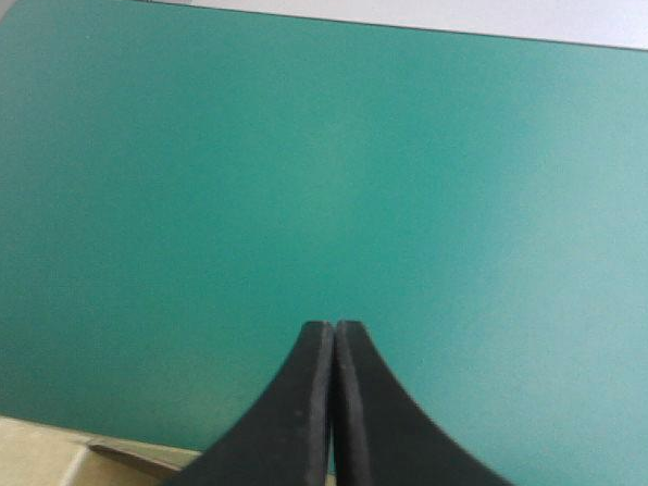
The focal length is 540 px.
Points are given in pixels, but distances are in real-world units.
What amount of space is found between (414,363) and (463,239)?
82 mm

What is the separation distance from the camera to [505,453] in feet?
0.939

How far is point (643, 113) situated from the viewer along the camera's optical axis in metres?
0.328

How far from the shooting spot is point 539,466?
27.8cm

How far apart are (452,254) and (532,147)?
0.089 m

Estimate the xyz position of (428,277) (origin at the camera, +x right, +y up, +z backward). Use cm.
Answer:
(6.4, -2.1, -32.9)

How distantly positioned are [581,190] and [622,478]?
156mm

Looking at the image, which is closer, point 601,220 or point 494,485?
point 494,485

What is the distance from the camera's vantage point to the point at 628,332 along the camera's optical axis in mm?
285

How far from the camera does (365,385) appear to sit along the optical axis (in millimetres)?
91

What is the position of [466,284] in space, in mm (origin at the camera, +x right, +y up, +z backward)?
(86, -25, -325)

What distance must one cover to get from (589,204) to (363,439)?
0.289 metres

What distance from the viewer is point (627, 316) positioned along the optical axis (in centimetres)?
28.8

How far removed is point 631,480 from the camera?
26.2 centimetres

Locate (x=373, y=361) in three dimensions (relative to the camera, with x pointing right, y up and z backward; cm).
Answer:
(0.9, -2.2, -10.0)

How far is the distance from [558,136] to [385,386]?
0.301 m

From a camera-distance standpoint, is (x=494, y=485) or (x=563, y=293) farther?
(x=563, y=293)

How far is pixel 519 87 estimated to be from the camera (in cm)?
36.7

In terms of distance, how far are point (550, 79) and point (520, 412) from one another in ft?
0.715

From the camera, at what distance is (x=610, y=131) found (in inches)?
13.02

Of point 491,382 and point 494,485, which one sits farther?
point 491,382
